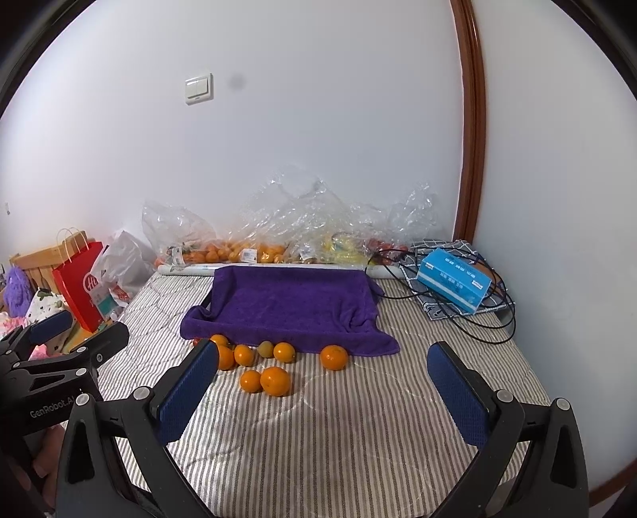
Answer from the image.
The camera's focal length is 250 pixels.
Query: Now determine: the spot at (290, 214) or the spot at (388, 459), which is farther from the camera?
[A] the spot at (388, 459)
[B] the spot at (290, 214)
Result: [B]
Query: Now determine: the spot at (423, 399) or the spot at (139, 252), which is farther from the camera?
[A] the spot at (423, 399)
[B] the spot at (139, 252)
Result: [B]
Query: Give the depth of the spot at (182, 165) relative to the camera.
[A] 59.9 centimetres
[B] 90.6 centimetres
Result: [A]
